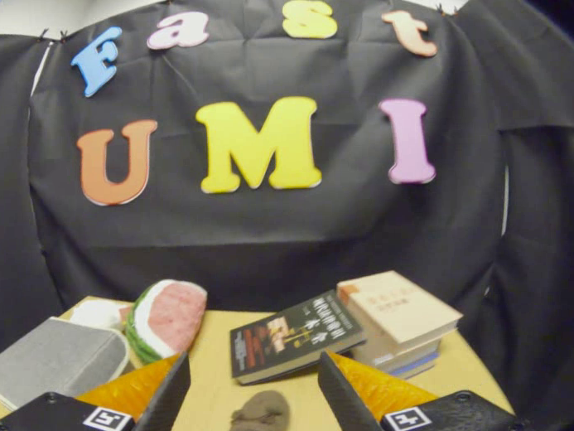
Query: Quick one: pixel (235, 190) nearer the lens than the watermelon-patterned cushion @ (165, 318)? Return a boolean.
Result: False
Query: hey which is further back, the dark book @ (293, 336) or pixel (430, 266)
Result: Pixel (430, 266)
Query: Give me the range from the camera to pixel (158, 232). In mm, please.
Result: Approximately 775 millimetres
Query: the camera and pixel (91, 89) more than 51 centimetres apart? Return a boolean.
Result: True
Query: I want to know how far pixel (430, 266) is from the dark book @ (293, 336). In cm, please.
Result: Approximately 60.9 centimetres
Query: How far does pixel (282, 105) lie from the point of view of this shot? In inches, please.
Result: Approximately 28.8 inches
